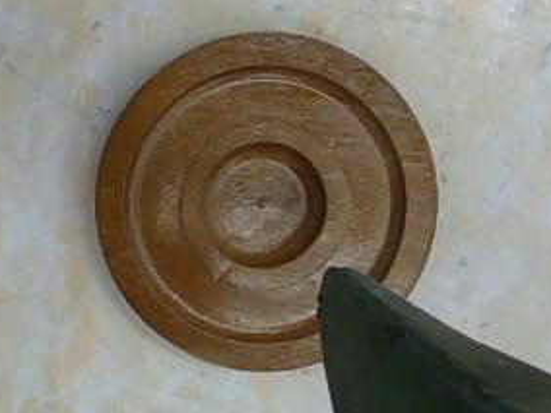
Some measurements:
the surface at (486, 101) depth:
11.7 inches
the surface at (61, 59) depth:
10.6 inches
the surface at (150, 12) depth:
10.8 inches
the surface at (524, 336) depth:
12.0 inches
